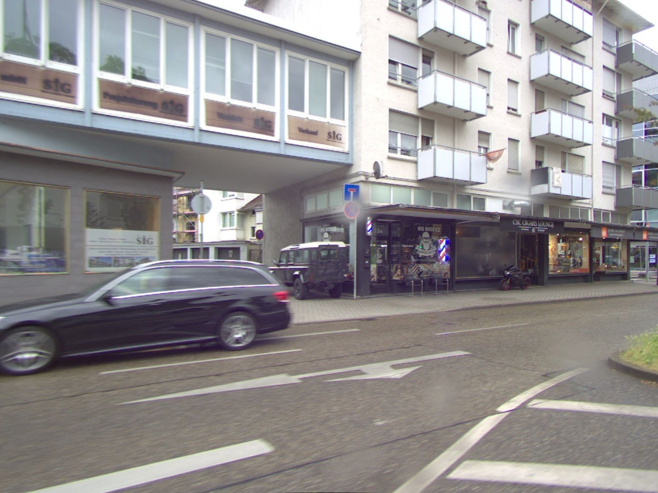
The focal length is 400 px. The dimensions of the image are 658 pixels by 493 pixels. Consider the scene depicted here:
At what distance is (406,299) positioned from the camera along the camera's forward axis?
1391 centimetres

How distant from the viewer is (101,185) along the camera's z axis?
1225cm

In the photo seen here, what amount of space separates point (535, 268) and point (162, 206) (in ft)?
61.4

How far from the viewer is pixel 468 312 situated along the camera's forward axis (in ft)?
37.6

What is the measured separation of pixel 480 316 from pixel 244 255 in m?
17.0

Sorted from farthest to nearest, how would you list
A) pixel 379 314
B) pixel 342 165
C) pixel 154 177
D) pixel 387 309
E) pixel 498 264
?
pixel 498 264
pixel 342 165
pixel 154 177
pixel 387 309
pixel 379 314

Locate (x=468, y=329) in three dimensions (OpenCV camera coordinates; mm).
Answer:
(2874, 1646, 8299)

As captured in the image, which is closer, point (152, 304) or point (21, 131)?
point (152, 304)

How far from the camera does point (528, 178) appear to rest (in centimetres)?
2045

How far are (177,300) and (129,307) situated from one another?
0.66 meters

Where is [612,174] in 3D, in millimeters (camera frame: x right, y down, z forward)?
(17926, -4388, 25546)

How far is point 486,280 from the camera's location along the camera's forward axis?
19.6 meters

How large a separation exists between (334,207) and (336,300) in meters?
4.77

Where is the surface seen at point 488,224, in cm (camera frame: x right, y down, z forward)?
(755, -98, 1915)

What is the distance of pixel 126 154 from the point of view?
12.8 meters

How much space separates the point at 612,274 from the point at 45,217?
30399 mm

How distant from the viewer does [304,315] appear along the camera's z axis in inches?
294

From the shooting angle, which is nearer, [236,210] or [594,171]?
[594,171]

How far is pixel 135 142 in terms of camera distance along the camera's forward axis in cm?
1307

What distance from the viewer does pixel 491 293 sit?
1580cm

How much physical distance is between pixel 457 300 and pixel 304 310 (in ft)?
25.9

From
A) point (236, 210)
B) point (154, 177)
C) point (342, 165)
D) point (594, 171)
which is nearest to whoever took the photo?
point (154, 177)

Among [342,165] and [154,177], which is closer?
[154,177]
